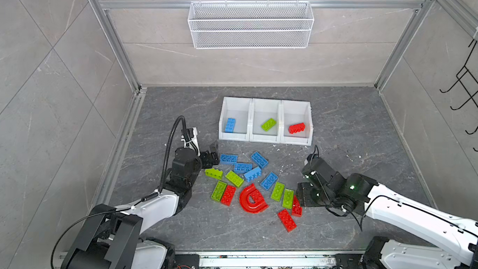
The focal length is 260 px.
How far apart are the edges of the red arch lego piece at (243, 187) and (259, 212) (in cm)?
9.9
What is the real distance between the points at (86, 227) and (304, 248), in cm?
61.7
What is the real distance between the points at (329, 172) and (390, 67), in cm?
77.8
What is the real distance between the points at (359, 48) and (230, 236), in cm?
91.1
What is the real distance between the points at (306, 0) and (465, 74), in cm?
55.2
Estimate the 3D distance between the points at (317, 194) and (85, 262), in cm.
53.1
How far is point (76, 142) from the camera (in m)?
0.839
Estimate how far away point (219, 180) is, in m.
0.920
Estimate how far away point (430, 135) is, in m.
0.965
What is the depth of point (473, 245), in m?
0.418
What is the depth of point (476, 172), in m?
0.763
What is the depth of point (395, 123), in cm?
115.7
